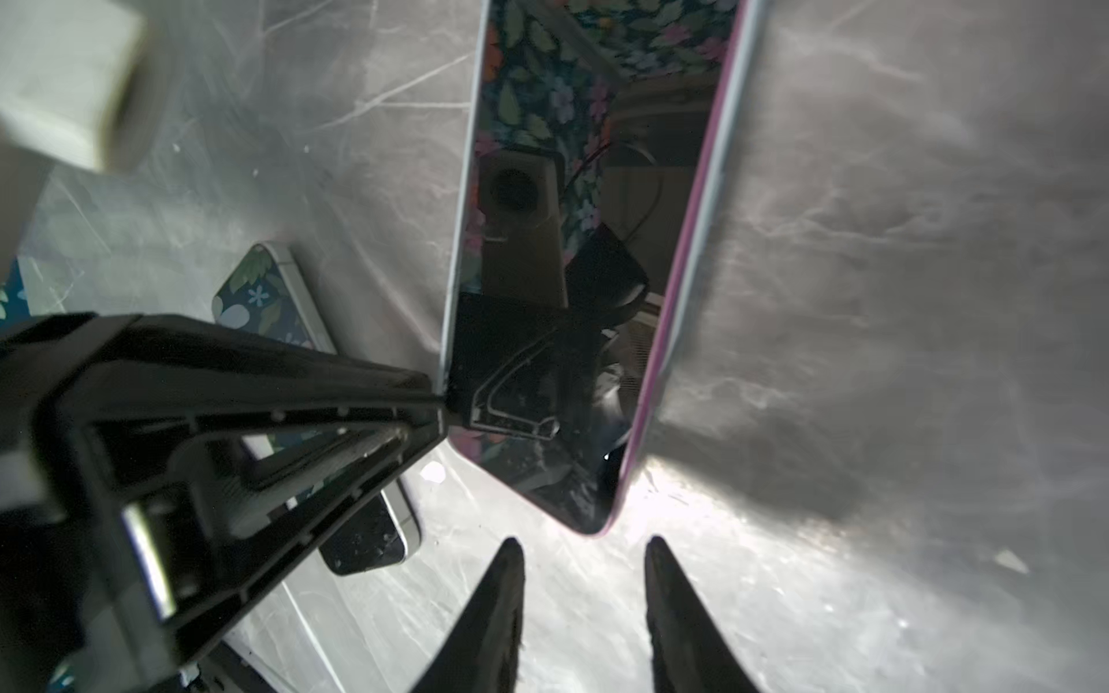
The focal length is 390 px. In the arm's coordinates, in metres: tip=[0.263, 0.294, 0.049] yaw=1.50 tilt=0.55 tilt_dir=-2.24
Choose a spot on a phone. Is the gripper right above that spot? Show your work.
Phone: pixel (610, 82)
Where the gripper would land: (620, 491)
Gap right in the picture ~ -0.004 m
Gap up in the picture ~ 0.110 m
Picture right, in the arm's axes = (cos(yaw), sin(yaw)) = (cos(1.50), sin(1.50)) = (0.071, 0.997)
Picture up, in the arm's axes = (-sin(yaw), cos(yaw)) = (-0.997, 0.071)
Move = gap right * picture right + gap up * picture up = -0.004 * (0.071, 0.997) + 0.110 * (-0.997, 0.071) = (-0.110, 0.004) m
Target = tip + move = (0.263, 0.294) + (-0.110, 0.004) = (0.153, 0.298) m
Length of the move = sqrt((-0.110)**2 + 0.004**2) = 0.110 m
Lined up (within 0.02 m)? 0.110 >= 0.02, so no
